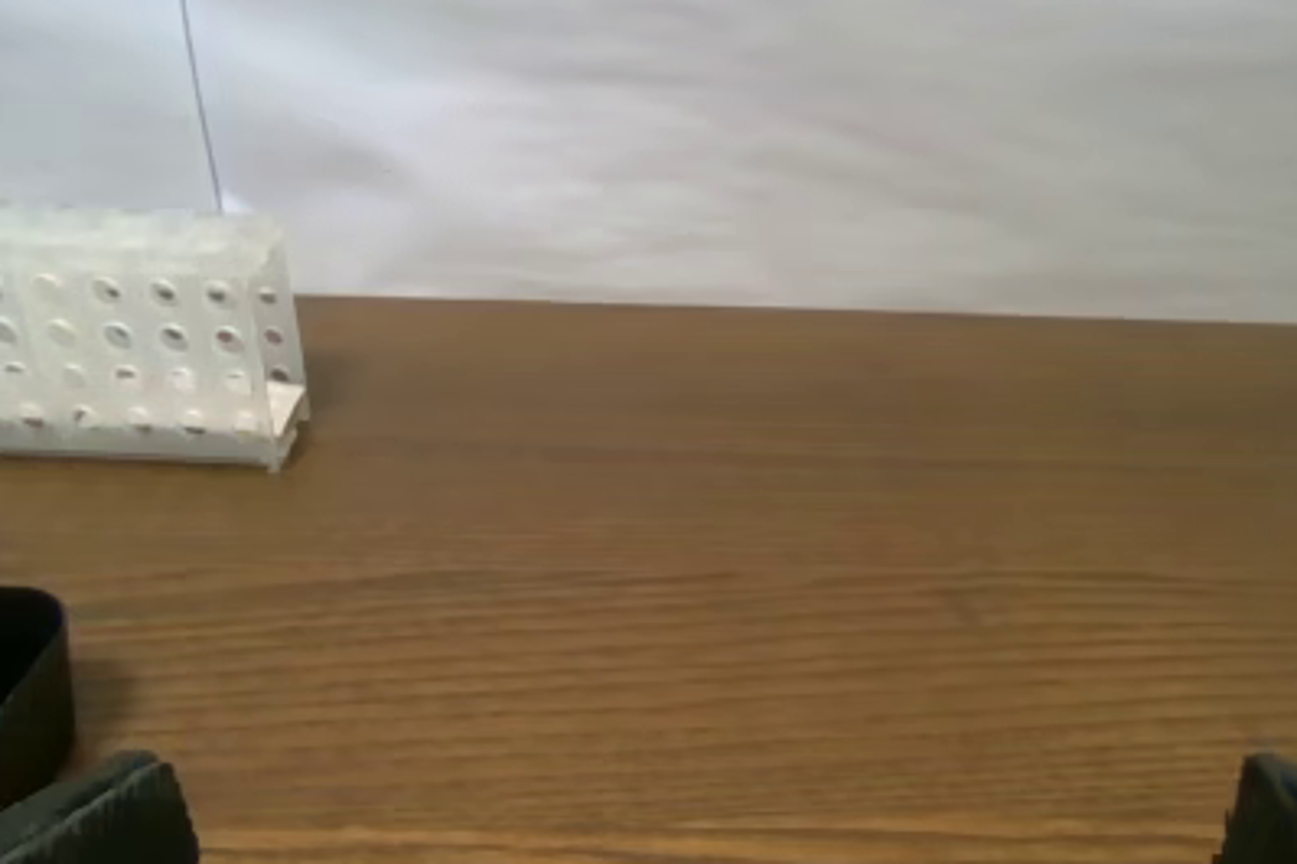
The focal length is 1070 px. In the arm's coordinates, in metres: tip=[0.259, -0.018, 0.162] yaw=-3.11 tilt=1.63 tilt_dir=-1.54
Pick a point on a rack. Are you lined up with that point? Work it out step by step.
Rack: at (50, 337)
Where the gripper would land if lowered straight down: below the picture
Error right in the picture ~ -0.277 m
Error up in the picture ~ 0.309 m
Picture right, in the arm's axes = (cos(yaw), sin(yaw)) = (cos(-3.11), sin(-3.11)) = (-1.000, -0.032)
Picture up, in the arm's axes = (-sin(yaw), cos(yaw)) = (0.032, -1.000)
Move = error right * picture right + error up * picture up = -0.277 * (-1.000, -0.032) + 0.309 * (0.032, -1.000) = (0.287, -0.300) m
New position = tip + move = (0.259, -0.018) + (0.287, -0.300) = (0.546, -0.318) m
Distance to move = sqrt(0.287**2 + (-0.300)**2) = 0.415 m
Lined up (within 0.02 m)? 0.415 >= 0.02, so no
